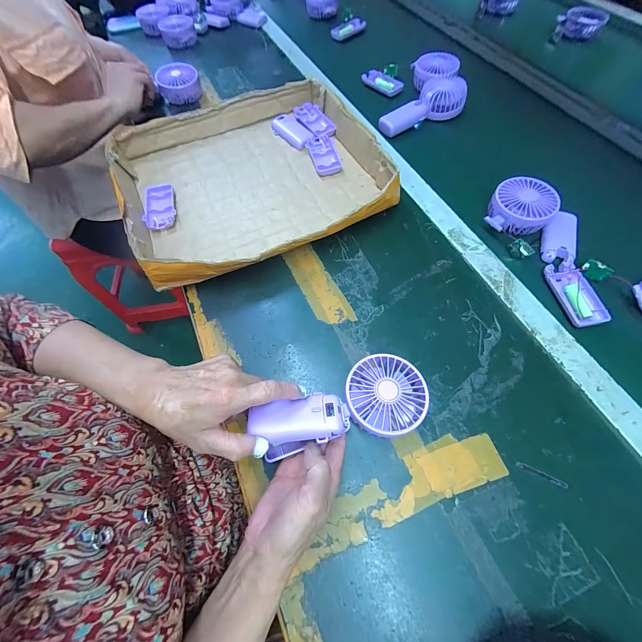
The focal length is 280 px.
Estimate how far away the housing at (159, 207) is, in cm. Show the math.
Endpoints: (159, 184), (159, 231)
Real size ≈ 7.8 cm
Size in pixels = 231 − 184 = 47 px
Distance = focal length × real size ÷ size in pixels = 280 × 7.8 ÷ 47 = 46.5 cm
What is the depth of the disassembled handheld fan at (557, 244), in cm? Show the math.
Endpoints: (498, 185), (611, 319)
Real size ≈ 24.7 cm
Size in pixels = √((611 − 498)² + (319 − 185)²) = 175 px
Distance = focal length × real size ÷ size in pixels = 280 × 24.7 ÷ 175 = 39.5 cm
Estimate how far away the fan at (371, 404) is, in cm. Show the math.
Endpoints: (247, 424), (427, 386)
Real size ≈ 19.5 cm
Size in pixels = √((427 − 247)² + (424 − 386)²) = 184 px
Distance = focal length × real size ÷ size in pixels = 280 × 19.5 ÷ 184 = 29.7 cm
